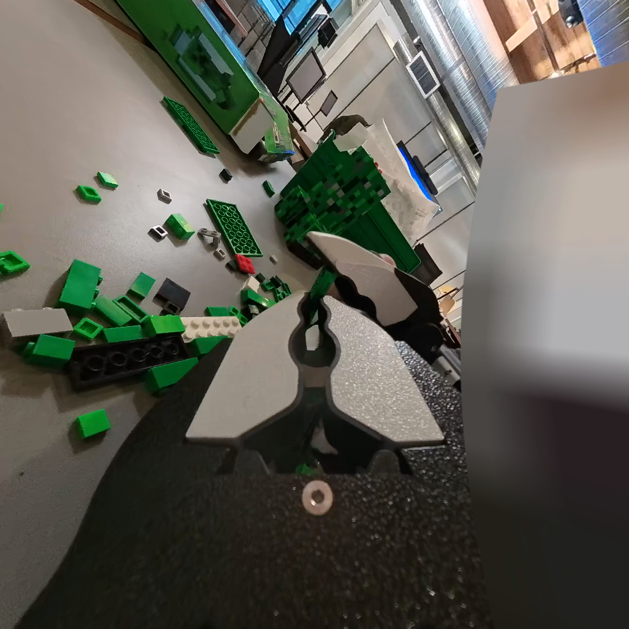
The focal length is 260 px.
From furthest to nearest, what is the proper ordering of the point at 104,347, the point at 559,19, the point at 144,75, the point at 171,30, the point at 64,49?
the point at 559,19 → the point at 171,30 → the point at 144,75 → the point at 64,49 → the point at 104,347

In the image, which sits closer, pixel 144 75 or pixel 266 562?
pixel 266 562

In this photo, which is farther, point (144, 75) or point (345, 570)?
point (144, 75)

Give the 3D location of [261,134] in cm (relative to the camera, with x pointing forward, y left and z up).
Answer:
(38.4, 7.7, 26.2)

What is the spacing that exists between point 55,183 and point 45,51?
0.14m

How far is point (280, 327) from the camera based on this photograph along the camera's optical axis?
101 mm

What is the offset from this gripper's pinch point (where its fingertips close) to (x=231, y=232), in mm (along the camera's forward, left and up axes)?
(98, 76, 66)

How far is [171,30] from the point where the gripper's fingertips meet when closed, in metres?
0.45

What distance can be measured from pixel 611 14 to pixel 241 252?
309.9 centimetres

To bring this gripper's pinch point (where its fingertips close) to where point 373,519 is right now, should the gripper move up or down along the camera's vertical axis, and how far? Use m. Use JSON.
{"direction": "down", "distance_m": 0.046}

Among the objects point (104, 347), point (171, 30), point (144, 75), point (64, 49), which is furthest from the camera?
point (171, 30)

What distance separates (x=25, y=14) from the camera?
0.19 meters

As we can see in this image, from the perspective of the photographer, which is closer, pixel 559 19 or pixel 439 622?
pixel 439 622

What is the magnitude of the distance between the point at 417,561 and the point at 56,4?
430 millimetres

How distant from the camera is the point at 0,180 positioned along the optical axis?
4.53 inches

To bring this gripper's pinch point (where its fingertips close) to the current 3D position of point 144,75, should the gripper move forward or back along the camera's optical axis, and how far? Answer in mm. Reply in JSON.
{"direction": "forward", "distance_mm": 146}

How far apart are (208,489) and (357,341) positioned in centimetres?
6.2

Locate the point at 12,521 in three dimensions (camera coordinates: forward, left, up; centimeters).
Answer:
(7.1, 8.1, -5.6)

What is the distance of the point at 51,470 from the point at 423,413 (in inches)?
4.44

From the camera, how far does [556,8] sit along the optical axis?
2650mm

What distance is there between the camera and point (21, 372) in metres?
0.09

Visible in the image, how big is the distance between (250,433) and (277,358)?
27mm

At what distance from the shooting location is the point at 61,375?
0.314 feet

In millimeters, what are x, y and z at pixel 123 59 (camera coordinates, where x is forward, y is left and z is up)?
(269, 195, 260)

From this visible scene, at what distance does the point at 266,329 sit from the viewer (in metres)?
0.10

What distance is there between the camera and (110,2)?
0.32m

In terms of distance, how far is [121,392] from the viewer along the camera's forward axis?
0.11 metres
